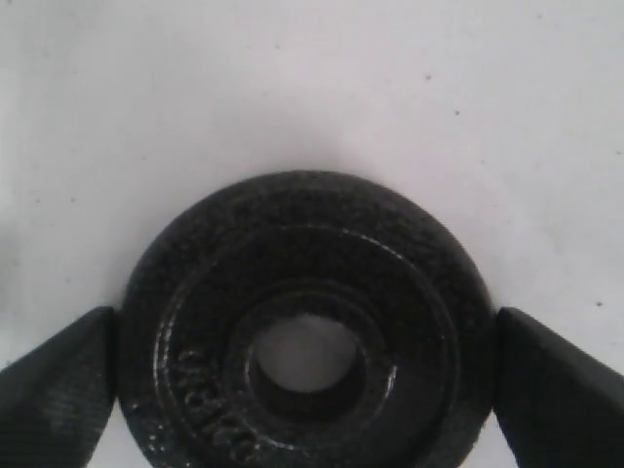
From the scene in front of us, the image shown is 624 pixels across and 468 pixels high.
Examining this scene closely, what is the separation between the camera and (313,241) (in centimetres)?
9.8

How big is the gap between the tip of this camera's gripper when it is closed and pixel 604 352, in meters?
0.07

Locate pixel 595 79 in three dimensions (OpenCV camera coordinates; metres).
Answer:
(0.064, -0.030, 0.109)

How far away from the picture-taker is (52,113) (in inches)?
4.22

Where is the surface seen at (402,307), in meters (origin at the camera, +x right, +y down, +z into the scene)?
(0.019, 0.020, 0.100)

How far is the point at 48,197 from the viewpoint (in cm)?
11.1

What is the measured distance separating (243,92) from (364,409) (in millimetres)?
73

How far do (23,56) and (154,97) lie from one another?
0.03 metres

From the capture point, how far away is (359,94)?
0.11 m

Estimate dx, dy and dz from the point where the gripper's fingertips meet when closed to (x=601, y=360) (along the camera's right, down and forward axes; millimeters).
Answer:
(74, 5, 3)

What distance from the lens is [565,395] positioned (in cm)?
8.7

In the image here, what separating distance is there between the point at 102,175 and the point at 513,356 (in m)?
0.10

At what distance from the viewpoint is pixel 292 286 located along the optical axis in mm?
99

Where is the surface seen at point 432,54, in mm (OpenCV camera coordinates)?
(27, -35, 106)

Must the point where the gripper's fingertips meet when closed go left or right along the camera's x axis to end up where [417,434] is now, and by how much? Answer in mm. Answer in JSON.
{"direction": "right", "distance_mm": 23}

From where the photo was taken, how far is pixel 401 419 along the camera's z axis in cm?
10.1

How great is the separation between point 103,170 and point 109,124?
0.034 feet

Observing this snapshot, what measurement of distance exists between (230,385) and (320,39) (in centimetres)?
7.6

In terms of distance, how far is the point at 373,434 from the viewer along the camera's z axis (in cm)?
10.1

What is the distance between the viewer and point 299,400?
0.357ft

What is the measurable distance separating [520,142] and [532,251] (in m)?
0.03
